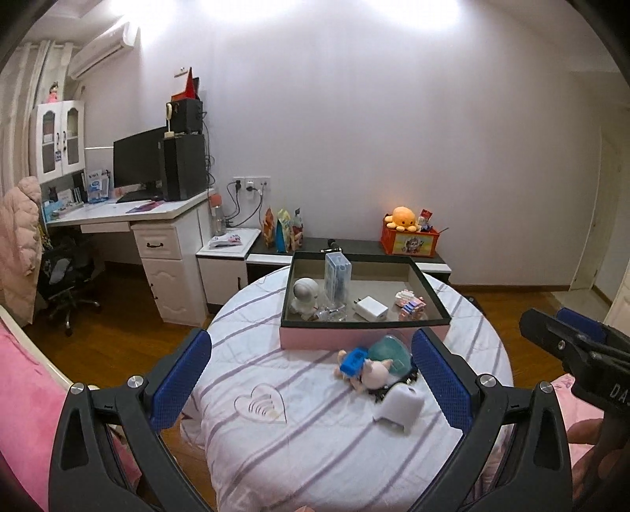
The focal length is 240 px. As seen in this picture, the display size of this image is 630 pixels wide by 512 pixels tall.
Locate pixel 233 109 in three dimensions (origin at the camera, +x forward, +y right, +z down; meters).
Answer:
(1.237, -0.465, -0.923)

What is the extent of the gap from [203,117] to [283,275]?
1275mm

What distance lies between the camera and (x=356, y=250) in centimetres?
142.1

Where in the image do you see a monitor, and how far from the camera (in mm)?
[138, 162], 1222 mm

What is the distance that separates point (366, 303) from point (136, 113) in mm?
1980

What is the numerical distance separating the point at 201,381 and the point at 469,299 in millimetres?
1931

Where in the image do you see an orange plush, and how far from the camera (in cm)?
(406, 219), 128.5 cm

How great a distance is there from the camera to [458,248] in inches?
60.92

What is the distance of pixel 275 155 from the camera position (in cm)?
136.4

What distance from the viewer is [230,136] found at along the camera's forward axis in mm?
1313

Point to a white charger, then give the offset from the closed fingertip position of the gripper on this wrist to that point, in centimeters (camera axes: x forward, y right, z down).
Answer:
(371, 308), offset (28.5, 11.1, 5.2)

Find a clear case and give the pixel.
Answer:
(337, 276)

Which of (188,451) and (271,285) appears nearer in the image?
(271,285)

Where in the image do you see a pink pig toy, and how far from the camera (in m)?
(374, 374), 0.285 m

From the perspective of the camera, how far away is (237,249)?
130.6cm

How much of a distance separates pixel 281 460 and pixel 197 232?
4.194ft

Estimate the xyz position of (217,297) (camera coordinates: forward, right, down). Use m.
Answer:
(1.390, -0.557, 0.233)

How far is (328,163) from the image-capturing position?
4.499 feet

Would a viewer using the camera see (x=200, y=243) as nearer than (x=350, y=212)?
Yes

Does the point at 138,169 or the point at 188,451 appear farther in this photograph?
the point at 138,169

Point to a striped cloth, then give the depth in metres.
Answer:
(276, 433), 0.230 metres

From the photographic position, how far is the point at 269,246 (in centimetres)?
141.4

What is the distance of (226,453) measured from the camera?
0.21 meters
